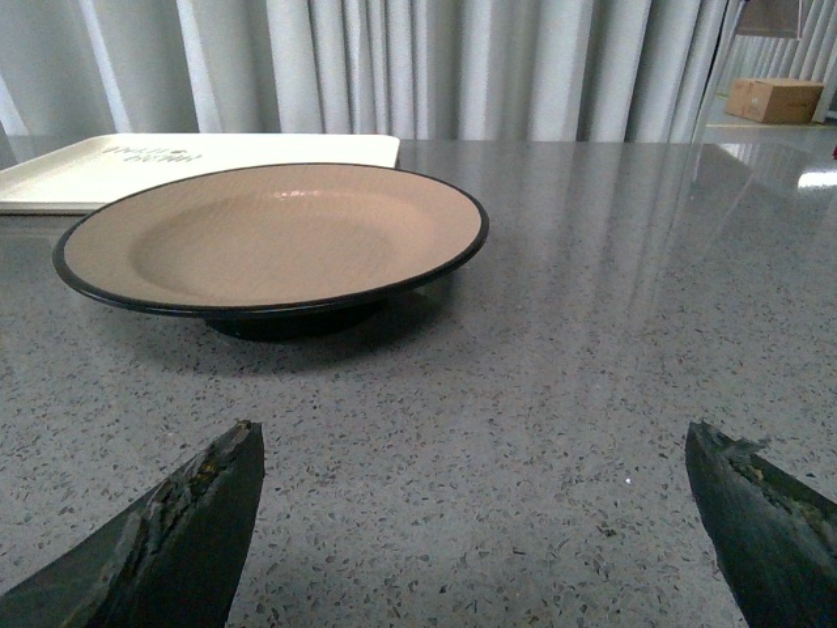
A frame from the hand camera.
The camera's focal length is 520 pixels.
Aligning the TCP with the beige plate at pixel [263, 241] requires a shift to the left.
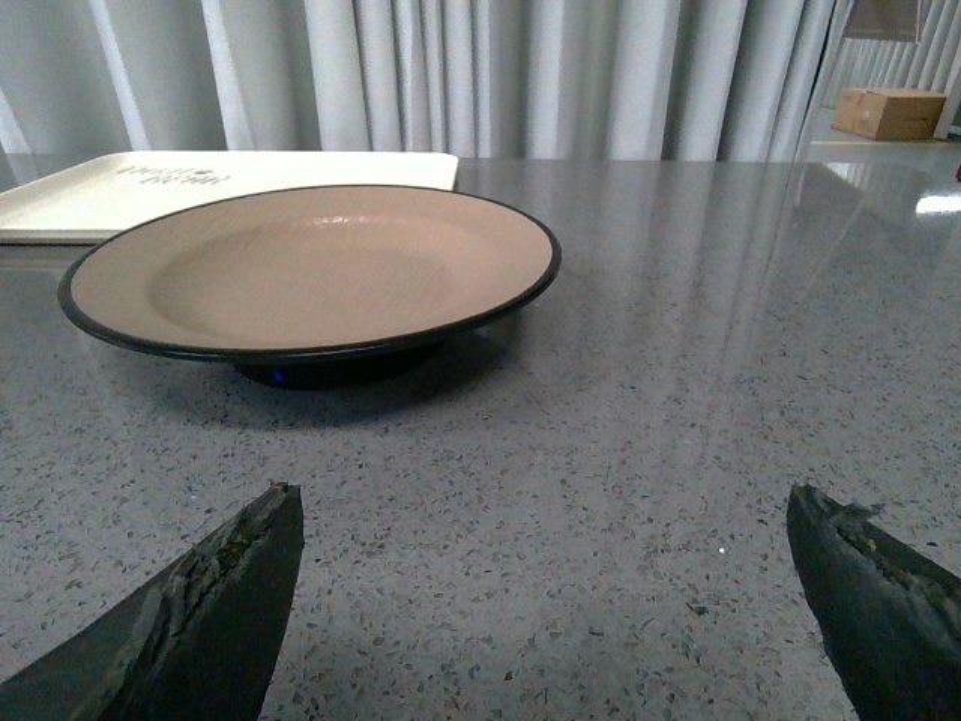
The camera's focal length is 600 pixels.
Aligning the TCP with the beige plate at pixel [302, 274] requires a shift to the left.
